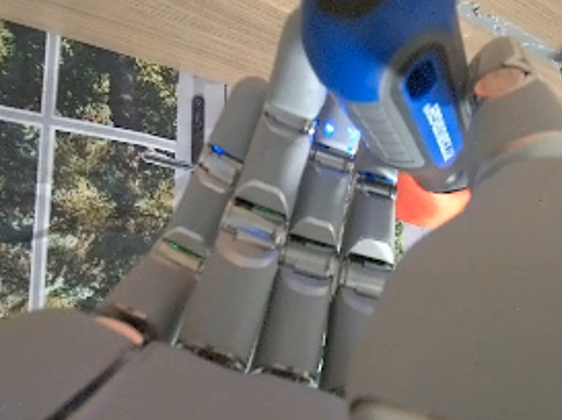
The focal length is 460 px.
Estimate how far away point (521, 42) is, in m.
0.442
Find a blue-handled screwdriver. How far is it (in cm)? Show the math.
Position in the image: (388, 31)
Edges: (309, 62), (460, 38)
Span in pixels = sqrt((460 - 309)^2 + (62 - 38)^2) = 153 px
True span ≈ 3.0 cm
Distance = focal length * true span / span in pixels = 460 * 3.0 / 153 = 9.0 cm
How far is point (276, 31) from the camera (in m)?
0.431
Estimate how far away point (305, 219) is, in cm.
12.0
